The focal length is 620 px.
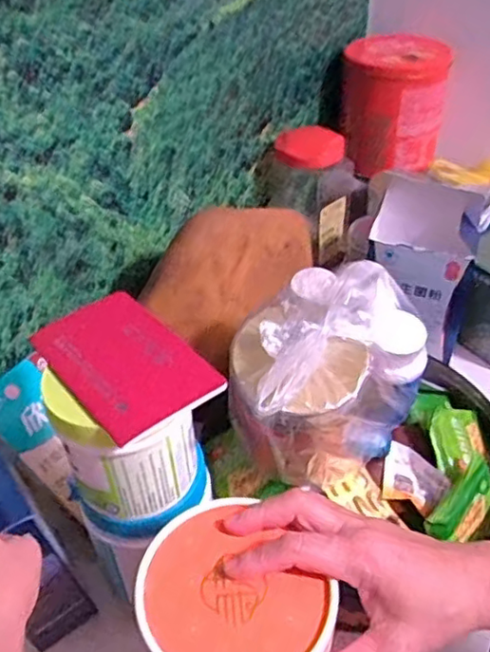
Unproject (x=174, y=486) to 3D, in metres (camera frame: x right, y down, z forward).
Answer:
(-0.050, 0.112, 0.427)

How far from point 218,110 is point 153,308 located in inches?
11.13

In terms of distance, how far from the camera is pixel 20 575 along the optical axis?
1.101 ft

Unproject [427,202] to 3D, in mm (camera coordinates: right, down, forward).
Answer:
(196, -133, 678)

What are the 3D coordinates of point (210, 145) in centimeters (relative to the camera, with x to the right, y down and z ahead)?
(-4.3, -21.8, 75.0)

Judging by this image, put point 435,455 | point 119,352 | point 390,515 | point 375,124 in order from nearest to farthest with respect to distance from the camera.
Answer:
point 119,352 < point 390,515 < point 435,455 < point 375,124

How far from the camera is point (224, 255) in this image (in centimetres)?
59.8

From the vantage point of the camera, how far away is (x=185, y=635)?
330mm

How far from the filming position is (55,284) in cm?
62.2

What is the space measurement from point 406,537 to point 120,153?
1.518 feet

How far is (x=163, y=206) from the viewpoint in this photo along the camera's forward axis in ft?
2.36

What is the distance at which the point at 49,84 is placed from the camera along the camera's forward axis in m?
0.54

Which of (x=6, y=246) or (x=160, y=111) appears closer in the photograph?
(x=6, y=246)

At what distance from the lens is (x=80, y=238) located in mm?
629

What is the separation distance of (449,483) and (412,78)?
0.57 meters

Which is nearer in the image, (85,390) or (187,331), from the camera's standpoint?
(85,390)

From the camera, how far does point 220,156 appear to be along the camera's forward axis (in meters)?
0.78

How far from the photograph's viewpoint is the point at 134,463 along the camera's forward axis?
396 mm

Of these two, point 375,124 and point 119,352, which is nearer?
point 119,352

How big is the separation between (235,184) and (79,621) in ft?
1.82

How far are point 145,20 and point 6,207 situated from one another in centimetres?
22.8

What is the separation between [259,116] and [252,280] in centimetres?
29.5

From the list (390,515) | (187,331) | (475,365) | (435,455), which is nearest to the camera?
(390,515)
